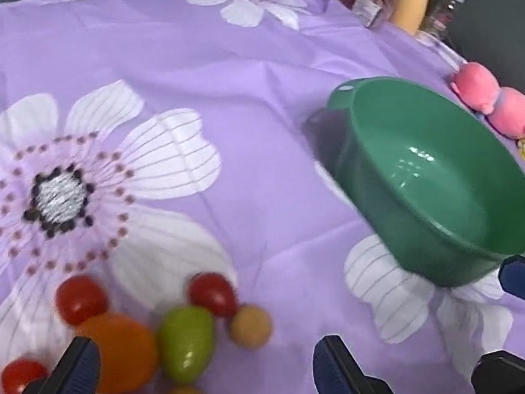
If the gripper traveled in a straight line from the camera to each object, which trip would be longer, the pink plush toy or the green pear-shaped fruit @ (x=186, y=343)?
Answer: the pink plush toy
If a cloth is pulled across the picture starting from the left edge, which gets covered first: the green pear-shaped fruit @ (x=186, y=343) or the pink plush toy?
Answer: the green pear-shaped fruit
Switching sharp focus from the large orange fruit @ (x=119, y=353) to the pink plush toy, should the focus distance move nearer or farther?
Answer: farther
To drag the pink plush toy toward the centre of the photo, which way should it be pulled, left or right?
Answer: left
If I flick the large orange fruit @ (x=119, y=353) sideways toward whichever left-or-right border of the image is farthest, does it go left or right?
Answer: right
